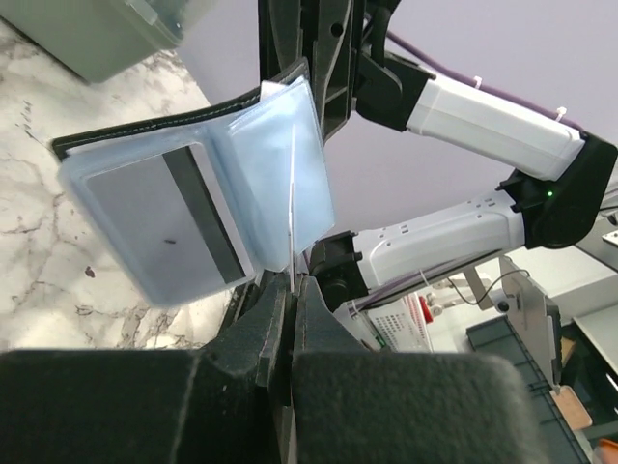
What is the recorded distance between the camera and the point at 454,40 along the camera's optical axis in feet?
2.017

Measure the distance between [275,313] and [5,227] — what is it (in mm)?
251

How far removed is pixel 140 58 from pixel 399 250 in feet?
1.130

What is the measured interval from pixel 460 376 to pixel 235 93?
72.5 cm

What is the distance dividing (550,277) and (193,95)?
9.448 ft

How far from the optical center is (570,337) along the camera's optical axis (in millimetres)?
2701

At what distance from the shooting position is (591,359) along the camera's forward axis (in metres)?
2.548

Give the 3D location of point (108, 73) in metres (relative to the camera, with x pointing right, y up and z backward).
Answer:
(-0.208, 0.166, -0.383)

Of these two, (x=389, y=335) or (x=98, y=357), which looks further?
(x=389, y=335)

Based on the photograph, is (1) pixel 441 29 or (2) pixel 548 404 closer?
(1) pixel 441 29

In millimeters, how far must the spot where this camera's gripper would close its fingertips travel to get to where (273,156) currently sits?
66

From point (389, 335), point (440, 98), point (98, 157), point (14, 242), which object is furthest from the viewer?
point (389, 335)

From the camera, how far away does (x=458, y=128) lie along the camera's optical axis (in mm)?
367

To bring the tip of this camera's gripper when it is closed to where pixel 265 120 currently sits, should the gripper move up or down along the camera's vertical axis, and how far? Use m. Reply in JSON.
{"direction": "up", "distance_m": 0.071}

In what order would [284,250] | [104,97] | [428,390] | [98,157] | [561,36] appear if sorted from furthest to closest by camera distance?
[561,36] > [104,97] > [284,250] > [98,157] > [428,390]

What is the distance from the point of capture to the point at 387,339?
1020mm

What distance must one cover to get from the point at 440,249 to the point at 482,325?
8.402 feet

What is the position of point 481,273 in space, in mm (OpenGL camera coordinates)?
(401, -86, -894)

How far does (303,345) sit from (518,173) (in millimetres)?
463

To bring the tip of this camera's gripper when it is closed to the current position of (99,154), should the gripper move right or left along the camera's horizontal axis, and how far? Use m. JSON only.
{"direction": "left", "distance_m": 0.078}

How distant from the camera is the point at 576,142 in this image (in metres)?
0.369

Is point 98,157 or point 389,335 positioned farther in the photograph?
point 389,335

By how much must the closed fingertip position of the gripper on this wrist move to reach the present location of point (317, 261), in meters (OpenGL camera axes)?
(0.013, -0.013, -0.341)

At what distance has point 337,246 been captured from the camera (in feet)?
1.616

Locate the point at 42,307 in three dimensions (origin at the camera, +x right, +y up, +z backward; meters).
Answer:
(-0.182, -0.048, -0.252)

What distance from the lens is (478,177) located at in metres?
0.739

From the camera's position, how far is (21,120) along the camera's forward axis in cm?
30.1
